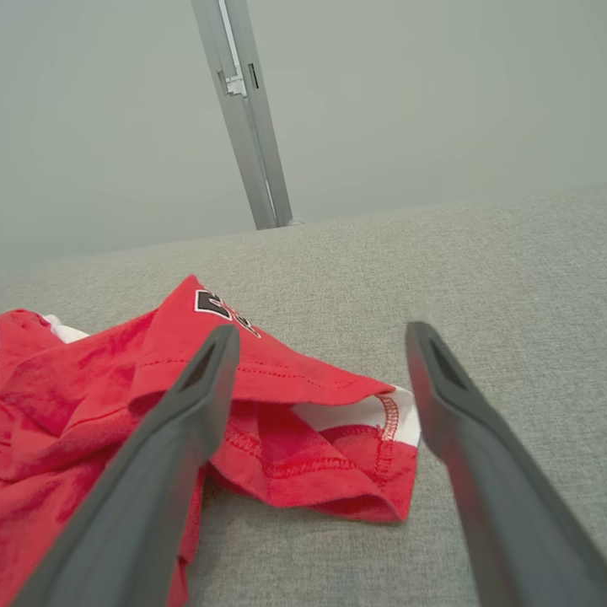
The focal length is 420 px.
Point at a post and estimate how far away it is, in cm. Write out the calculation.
Position in the image: (244, 110)
Endpoints: (222, 117), (269, 106)
Span in pixels = √((269 − 222)² + (117 − 106)²) = 48 px
Physical span ≈ 7.8 cm
Depth = focal length × physical span ÷ span in pixels = 420 × 7.8 ÷ 48 = 68.2 cm
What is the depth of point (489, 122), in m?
0.648
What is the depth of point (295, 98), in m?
0.655
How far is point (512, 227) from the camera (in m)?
0.353
